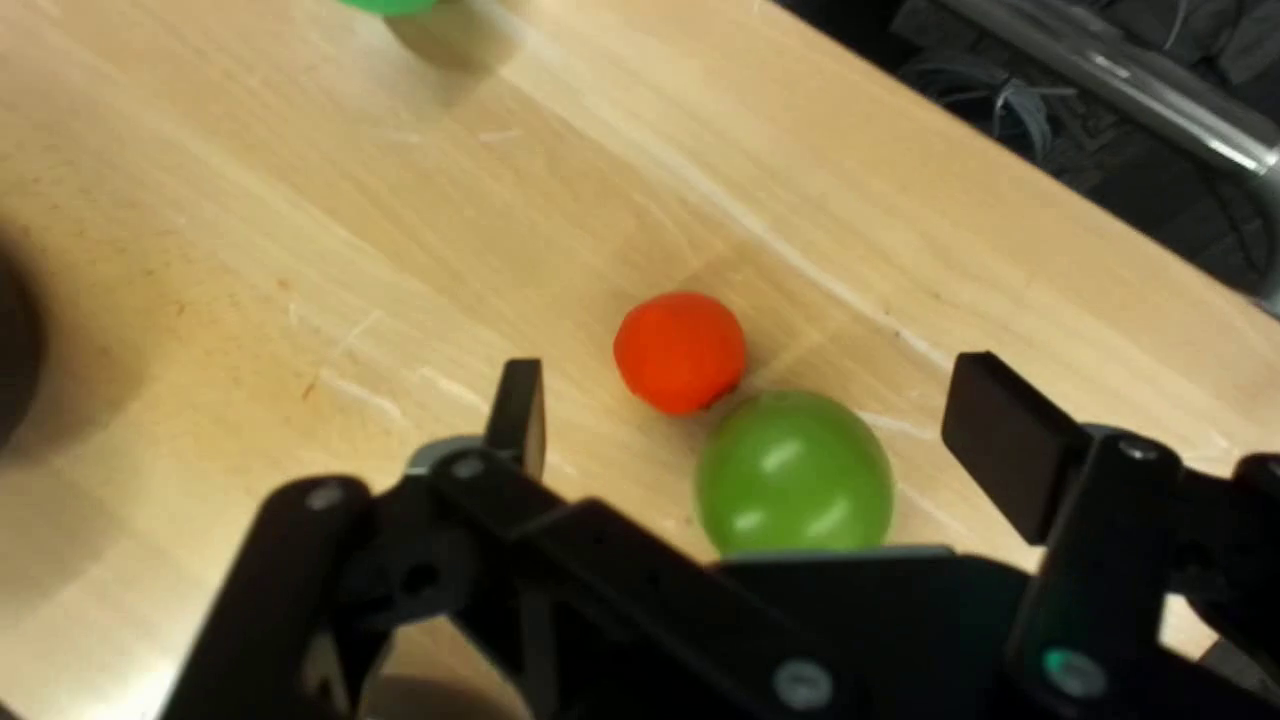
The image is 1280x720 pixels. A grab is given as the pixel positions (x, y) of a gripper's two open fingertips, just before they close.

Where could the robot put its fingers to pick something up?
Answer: [[630, 278], [736, 421]]

